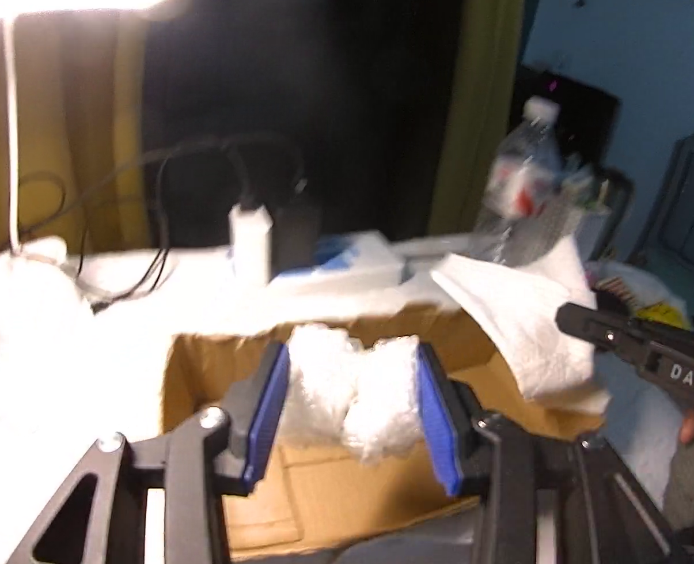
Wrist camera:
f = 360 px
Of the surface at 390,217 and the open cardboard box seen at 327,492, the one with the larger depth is the surface at 390,217.
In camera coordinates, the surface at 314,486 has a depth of nineteen centimetres.
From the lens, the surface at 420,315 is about twenty-four centimetres away.
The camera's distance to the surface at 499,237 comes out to thirty-four centimetres.
